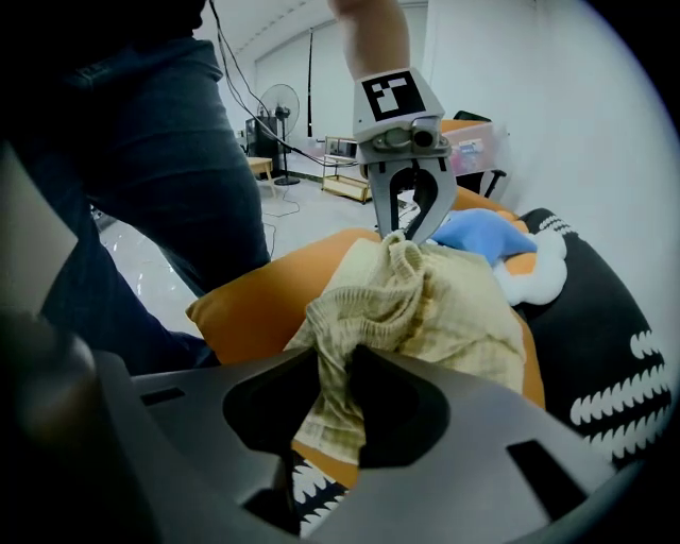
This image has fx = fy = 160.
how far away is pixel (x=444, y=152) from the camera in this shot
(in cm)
approximately 12.4 centimeters
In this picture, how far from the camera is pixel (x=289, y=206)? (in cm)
approximately 154.2 centimeters
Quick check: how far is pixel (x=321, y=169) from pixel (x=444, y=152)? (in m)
approximately 2.266 meters
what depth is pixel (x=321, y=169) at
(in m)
approximately 1.984 meters
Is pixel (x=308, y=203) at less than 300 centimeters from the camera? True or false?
true
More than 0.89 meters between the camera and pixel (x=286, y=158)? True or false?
true
